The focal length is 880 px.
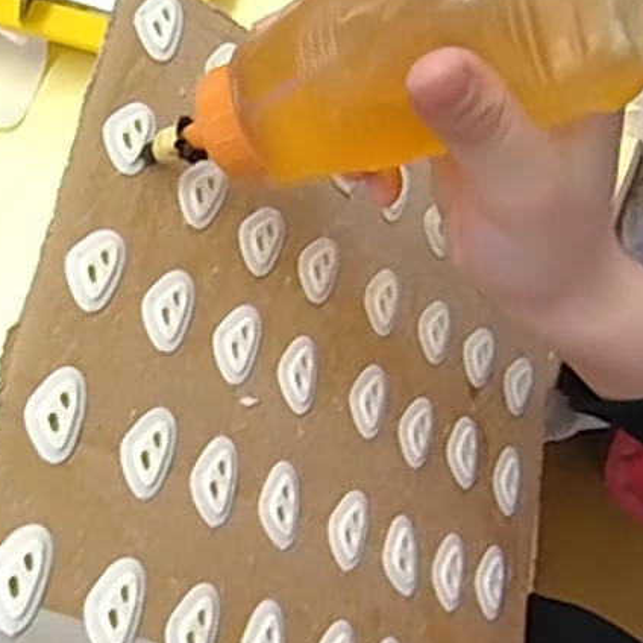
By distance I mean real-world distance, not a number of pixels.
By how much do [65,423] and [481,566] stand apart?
18.6 cm

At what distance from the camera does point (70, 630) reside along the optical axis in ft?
0.765

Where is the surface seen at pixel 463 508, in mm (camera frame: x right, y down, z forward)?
(52, 71, 354)

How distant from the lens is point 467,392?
0.364 meters

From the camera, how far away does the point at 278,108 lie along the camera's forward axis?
0.745 ft

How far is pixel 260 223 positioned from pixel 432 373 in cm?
9.7

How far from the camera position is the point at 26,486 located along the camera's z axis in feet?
0.759

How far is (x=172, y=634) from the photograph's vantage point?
25.4cm

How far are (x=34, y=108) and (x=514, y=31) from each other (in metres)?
0.287

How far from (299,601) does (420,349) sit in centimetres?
10.8

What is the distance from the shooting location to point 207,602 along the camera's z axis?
0.864ft

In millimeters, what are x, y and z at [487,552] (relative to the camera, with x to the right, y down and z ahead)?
(62, 89, 360)

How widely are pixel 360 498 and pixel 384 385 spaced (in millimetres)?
41

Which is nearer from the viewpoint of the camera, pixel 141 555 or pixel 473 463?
pixel 141 555

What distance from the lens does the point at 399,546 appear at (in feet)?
1.063

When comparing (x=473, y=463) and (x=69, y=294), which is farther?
(x=473, y=463)

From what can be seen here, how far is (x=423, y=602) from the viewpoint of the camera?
13.02 inches

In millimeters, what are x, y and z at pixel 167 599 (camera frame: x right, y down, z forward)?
(-45, 80, 255)

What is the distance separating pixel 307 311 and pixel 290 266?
0.056 ft

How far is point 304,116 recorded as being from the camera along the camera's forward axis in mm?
227
